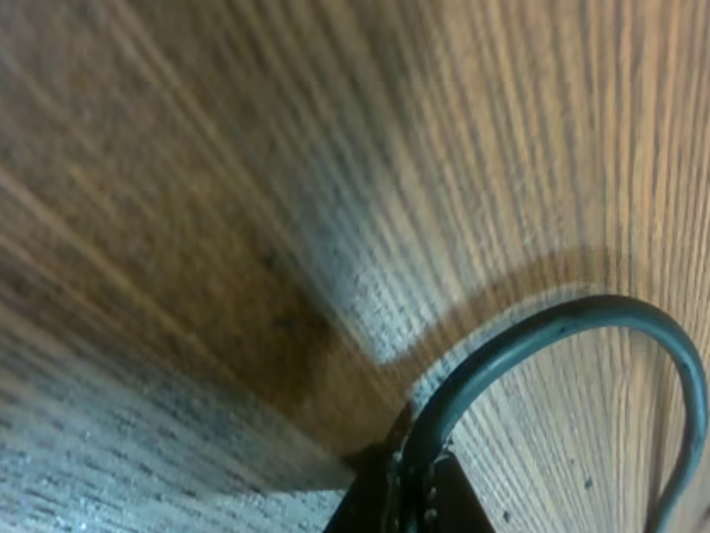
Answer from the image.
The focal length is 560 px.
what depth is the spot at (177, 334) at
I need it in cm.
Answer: 6.5 centimeters
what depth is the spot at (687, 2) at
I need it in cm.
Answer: 7.4 centimeters
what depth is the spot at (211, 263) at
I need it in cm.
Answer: 6.3 centimeters
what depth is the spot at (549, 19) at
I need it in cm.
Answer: 6.5 centimeters
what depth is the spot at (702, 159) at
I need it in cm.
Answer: 9.6 centimeters
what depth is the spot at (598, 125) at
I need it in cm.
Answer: 7.9 centimeters
